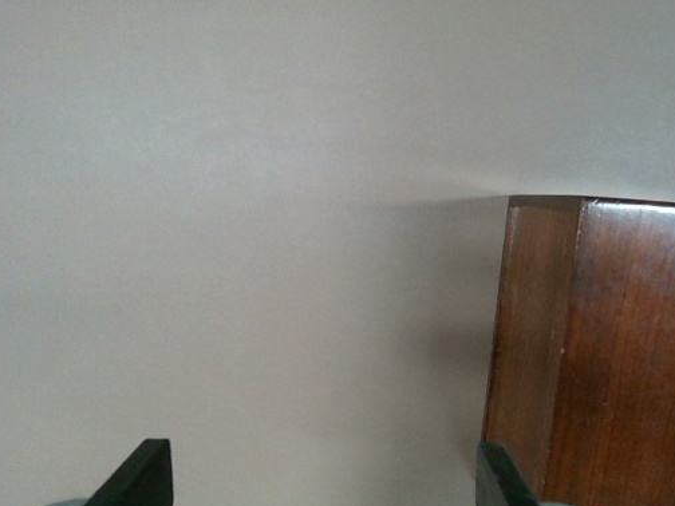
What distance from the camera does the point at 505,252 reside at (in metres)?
0.573

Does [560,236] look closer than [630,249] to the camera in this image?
No

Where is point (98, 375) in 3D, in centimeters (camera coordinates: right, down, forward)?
(-29.3, 15.1, 63.8)

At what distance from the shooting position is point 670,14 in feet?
1.781

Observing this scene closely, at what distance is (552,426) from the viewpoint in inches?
15.02

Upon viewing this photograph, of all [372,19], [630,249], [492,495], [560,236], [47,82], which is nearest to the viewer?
[492,495]

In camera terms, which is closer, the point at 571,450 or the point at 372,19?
the point at 571,450

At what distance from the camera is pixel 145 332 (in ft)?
2.061

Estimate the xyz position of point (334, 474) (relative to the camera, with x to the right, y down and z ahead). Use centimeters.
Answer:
(-0.4, 27.3, 62.7)

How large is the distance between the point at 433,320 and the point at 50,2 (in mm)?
559

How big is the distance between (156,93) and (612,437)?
566mm

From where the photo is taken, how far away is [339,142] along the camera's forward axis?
586mm

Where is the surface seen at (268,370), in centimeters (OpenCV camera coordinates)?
(-8.2, 14.1, 62.0)

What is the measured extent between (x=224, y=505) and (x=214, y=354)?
19.7 centimetres

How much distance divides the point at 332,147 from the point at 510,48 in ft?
0.721

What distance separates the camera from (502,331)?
550 mm

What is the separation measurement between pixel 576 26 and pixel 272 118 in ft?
1.125

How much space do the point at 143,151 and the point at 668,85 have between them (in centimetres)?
58.5

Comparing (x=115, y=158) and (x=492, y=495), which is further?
(x=115, y=158)

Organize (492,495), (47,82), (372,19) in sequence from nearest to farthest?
(492,495), (372,19), (47,82)

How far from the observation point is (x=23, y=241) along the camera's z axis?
0.628 metres

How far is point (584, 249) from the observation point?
0.366 m

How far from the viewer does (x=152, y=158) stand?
60.5 centimetres
